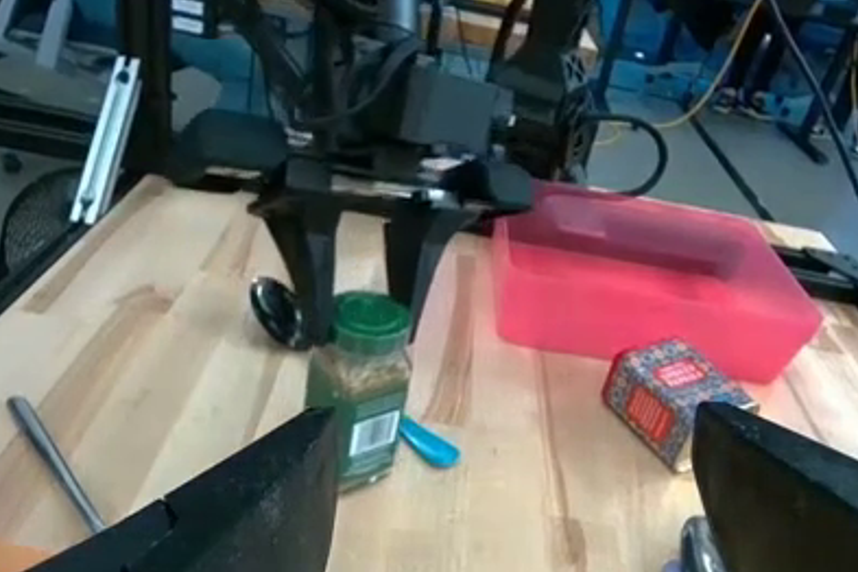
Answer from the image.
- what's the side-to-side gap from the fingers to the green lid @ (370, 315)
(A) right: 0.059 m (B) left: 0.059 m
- B
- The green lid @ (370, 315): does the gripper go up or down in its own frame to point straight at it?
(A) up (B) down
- B
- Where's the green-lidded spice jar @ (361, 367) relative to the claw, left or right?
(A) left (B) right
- A
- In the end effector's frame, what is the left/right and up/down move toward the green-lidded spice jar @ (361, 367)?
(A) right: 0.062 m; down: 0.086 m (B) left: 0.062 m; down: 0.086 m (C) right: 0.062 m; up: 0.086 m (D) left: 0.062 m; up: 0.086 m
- B
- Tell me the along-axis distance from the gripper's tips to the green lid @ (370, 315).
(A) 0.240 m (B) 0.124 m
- A
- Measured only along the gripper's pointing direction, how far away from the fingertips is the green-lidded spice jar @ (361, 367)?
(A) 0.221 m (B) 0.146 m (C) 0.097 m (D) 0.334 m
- A
